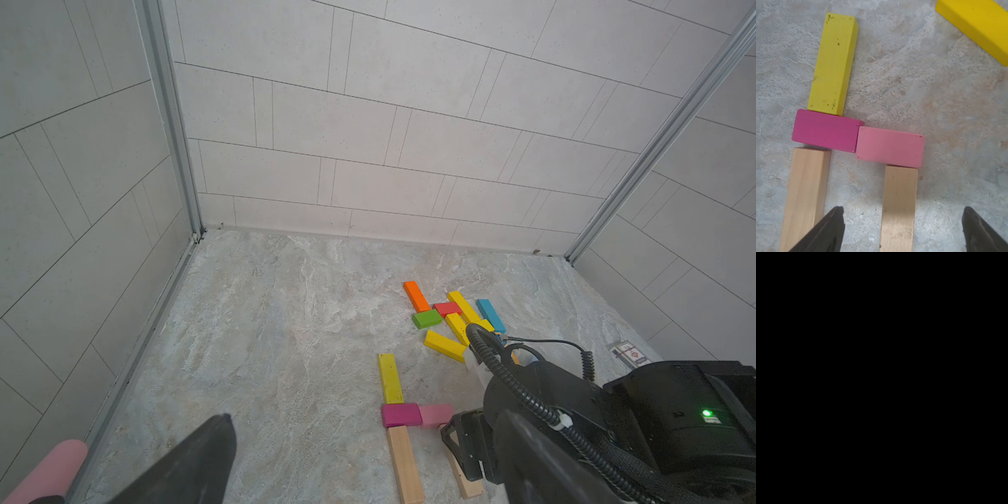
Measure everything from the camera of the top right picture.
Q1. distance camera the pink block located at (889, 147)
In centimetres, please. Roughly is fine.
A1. It's about 13 centimetres away.

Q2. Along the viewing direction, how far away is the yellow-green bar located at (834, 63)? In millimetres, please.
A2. Close to 141 millimetres.

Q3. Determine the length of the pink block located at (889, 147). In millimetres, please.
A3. About 61 millimetres, I think.

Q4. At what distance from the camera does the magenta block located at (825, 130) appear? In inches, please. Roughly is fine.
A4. Its depth is about 5 inches.

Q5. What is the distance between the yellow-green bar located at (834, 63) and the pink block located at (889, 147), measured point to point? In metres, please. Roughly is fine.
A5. ~0.09 metres

